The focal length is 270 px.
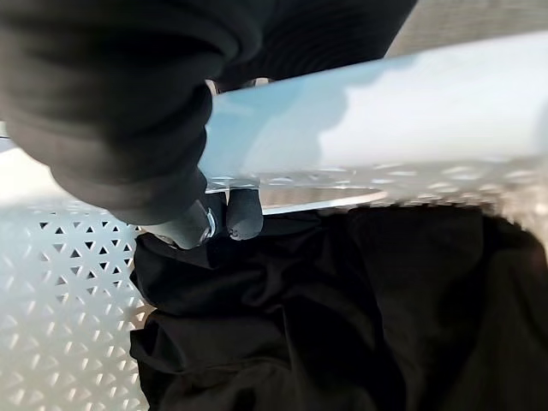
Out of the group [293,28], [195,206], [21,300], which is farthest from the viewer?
[21,300]

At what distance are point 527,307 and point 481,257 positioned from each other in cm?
3.4

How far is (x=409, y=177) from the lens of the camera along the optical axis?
0.096 metres

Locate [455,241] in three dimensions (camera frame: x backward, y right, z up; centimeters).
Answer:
(-16.7, 12.1, -1.4)

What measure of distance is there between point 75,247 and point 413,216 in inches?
8.97

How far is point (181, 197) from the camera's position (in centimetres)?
7.0

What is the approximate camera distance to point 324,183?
11.3 cm

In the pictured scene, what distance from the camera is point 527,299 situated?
140mm

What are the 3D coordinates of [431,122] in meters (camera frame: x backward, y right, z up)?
(-0.061, 0.039, 0.022)

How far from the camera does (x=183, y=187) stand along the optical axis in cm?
6.8

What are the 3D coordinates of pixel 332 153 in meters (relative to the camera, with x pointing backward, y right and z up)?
(-0.073, 0.020, 0.017)

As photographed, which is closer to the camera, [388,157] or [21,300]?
[388,157]

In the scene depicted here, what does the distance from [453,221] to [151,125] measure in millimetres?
189

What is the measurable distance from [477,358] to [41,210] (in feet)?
0.810

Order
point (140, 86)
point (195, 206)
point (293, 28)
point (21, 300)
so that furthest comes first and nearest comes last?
point (21, 300) > point (195, 206) > point (293, 28) > point (140, 86)

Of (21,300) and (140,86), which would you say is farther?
(21,300)

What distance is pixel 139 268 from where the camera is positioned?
0.687 ft

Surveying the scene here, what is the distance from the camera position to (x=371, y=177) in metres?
0.095

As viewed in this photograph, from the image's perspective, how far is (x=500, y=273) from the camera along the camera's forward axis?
0.506 ft

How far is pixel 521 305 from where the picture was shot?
5.56 inches

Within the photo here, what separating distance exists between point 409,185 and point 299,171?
0.213ft

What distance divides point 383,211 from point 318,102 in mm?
146

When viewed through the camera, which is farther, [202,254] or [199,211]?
[202,254]
